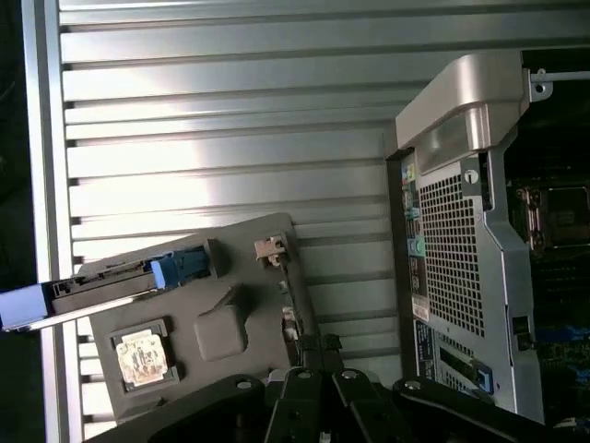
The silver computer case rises 16.8 cm from the table.
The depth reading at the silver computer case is 25.0 cm.
